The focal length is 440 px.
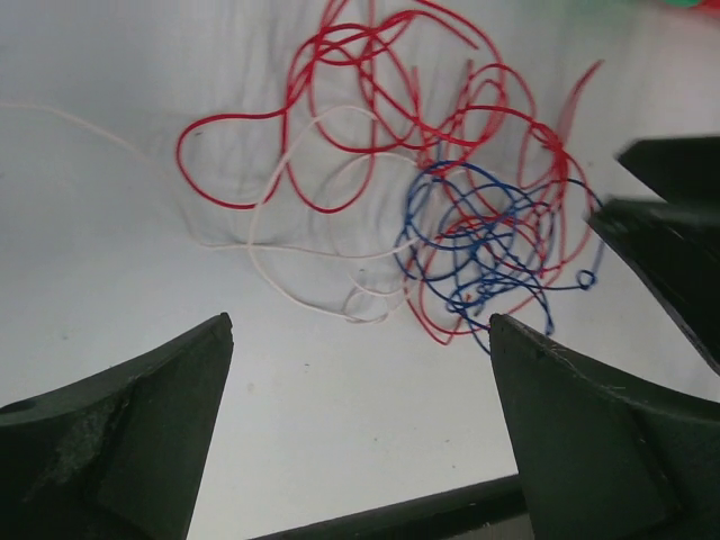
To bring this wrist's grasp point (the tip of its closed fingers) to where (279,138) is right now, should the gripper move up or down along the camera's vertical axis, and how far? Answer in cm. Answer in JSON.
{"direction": "up", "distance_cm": 7.7}

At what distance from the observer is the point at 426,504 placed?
305mm

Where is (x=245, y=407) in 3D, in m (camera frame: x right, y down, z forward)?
(-0.060, 0.069, 0.219)

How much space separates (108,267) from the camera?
0.174m

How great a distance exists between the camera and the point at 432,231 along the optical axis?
0.804 feet

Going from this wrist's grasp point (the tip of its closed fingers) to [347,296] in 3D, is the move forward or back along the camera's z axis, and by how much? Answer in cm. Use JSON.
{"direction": "forward", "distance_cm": 8.1}

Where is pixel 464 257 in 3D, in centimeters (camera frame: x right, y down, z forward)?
(6.1, -0.9, 26.1)

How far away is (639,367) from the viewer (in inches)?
15.48

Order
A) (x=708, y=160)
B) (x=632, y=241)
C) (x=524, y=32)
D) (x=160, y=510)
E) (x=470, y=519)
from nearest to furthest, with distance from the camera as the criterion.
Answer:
(x=160, y=510) < (x=632, y=241) < (x=708, y=160) < (x=524, y=32) < (x=470, y=519)

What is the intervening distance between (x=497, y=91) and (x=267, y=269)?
0.162 metres

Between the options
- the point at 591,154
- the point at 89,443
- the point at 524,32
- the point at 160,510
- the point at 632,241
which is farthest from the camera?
the point at 591,154

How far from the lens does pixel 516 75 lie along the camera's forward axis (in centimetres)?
24.5

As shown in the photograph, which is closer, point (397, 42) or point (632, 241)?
point (632, 241)

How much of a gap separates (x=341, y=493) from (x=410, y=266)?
14.7 centimetres

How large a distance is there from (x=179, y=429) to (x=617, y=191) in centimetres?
32.6

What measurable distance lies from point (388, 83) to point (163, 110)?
4.11 inches

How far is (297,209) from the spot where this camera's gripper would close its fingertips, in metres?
0.079

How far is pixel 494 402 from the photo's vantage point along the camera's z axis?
31.0 centimetres

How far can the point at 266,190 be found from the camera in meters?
0.196

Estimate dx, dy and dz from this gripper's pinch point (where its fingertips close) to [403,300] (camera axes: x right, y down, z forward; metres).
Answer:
(0.025, -0.001, 0.099)

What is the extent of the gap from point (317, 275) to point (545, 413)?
0.453 feet

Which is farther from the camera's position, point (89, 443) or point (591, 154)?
point (591, 154)

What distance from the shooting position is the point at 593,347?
351 millimetres

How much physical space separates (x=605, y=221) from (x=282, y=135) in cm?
13.9

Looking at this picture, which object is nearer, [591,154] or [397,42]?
[397,42]

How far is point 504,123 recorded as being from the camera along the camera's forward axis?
25.0cm

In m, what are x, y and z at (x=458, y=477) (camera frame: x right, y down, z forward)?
(0.070, 0.152, 0.315)
